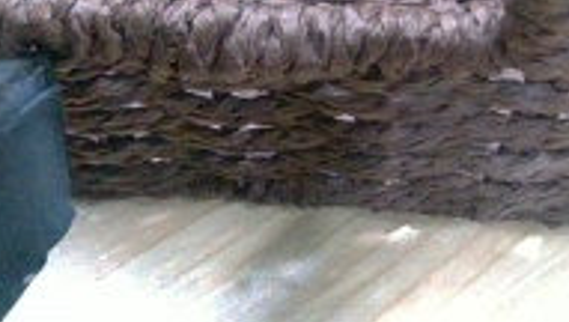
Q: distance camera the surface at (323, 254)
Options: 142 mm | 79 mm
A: 142 mm
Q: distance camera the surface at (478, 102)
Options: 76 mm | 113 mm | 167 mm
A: 113 mm
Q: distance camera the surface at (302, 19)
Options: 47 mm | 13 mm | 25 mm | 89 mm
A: 89 mm
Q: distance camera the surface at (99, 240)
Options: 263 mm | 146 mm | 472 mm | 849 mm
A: 146 mm
